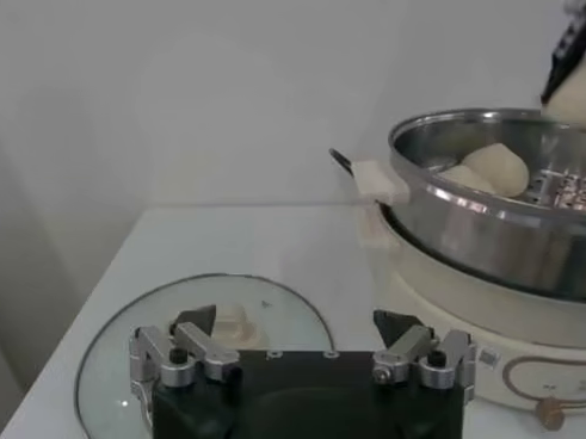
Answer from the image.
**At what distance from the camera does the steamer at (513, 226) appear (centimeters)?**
31.3

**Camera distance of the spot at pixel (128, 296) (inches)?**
20.8

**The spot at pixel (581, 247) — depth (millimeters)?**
299

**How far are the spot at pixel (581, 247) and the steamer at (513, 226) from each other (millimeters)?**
47

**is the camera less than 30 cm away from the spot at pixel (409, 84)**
no

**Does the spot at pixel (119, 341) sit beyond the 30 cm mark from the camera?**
yes

